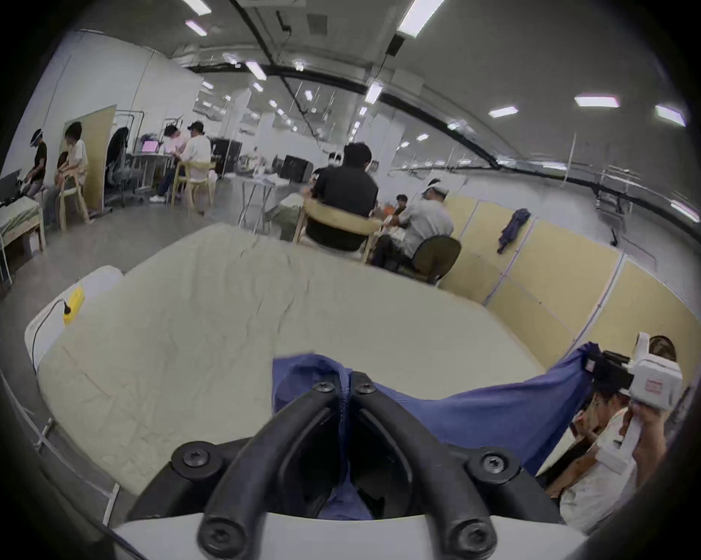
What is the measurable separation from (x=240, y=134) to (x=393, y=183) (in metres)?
5.455

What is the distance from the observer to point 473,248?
223.7cm

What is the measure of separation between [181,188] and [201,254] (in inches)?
120.08

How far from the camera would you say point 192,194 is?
2366 millimetres

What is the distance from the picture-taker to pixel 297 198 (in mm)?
2424

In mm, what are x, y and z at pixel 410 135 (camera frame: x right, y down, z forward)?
(2076, -4940, 5964)

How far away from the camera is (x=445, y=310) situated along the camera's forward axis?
105.6 cm

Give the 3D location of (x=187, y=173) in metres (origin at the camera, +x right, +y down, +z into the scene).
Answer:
(-2.228, -1.462, 2.096)

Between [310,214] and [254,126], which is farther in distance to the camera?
[254,126]

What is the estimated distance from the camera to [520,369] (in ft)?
2.508

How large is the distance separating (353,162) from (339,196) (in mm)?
324

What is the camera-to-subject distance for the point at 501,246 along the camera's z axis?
1797 mm

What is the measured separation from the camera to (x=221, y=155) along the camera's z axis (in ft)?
15.211

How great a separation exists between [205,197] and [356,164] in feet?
9.980

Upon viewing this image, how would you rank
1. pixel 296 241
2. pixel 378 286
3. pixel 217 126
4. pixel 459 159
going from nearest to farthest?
pixel 378 286 < pixel 296 241 < pixel 217 126 < pixel 459 159

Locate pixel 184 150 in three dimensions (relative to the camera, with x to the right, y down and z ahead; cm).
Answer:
(-225.1, -175.9, 191.7)

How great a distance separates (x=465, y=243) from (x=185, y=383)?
282.4 cm

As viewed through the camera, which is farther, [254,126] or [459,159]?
[459,159]

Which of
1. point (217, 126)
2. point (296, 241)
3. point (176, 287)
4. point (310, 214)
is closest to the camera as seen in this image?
point (176, 287)

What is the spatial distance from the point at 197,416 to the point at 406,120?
298.75 inches

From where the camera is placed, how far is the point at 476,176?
7385mm

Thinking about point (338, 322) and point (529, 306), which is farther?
point (529, 306)

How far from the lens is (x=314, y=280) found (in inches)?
33.49
